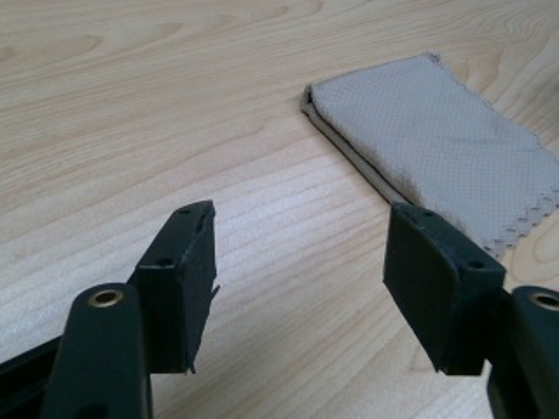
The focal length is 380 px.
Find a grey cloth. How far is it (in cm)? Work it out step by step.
Location: (448, 159)
Opposite edges: (346, 74), (531, 225)
Size in the image = √((531 - 346)² + (225 - 74)²) = 239 px
Real size ≈ 12.9 cm
Distance from the camera = focal length × real size / size in the image = 380 × 12.9 / 239 = 20.5 cm
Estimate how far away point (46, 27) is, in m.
0.204
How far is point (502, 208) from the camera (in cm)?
19.7
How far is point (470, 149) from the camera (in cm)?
21.8
